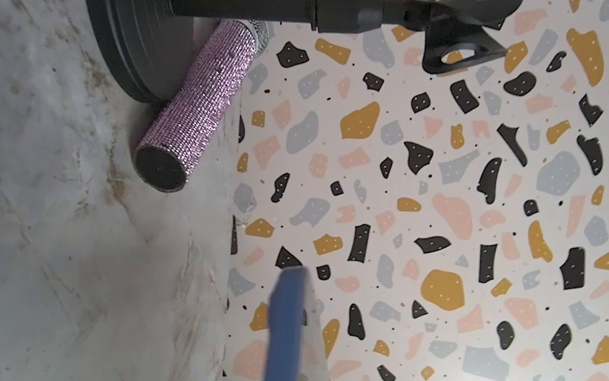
Estimate how far from the lens the spot at [574, 286] is. Answer in a sentence.
=> I'd estimate 57.9 centimetres.
I want the one farther from the camera, the spot at [321, 175] or the spot at [72, 366]. Answer in a sentence.
=> The spot at [321, 175] is deeper.
distance camera the spot at [592, 97]
Answer in a sentence.
=> Its depth is about 58.2 centimetres.
How far is the spot at [475, 112] from where the picture was taken? Tell me briefly.
=> 59.1 centimetres, roughly.
How far off is the spot at [404, 135] from whoever took this picture? Tell me briefly.
=> Looks like 59.4 centimetres.
the depth at the spot at [380, 363]? Answer in a sentence.
=> It's roughly 58.3 centimetres from the lens.
